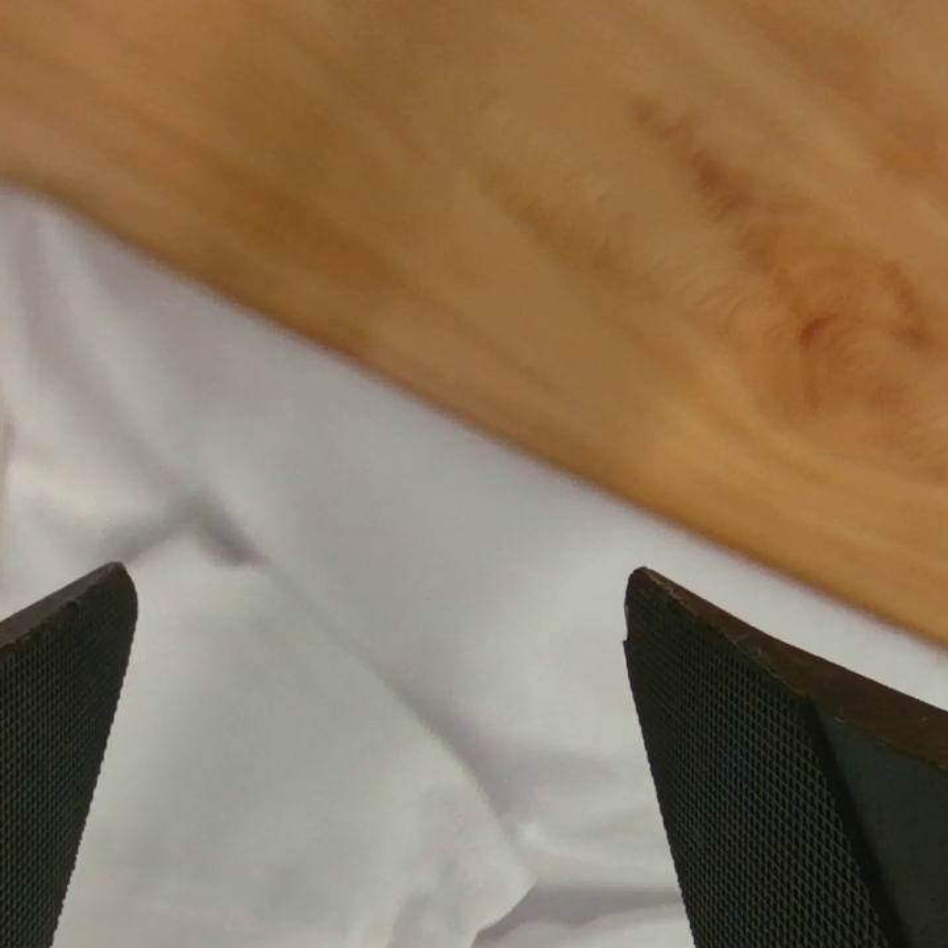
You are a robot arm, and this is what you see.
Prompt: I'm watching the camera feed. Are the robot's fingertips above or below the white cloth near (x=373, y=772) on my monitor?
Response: Above.

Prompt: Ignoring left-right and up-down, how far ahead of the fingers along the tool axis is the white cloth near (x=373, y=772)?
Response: 24 mm.

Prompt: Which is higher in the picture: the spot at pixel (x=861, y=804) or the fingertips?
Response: The fingertips.

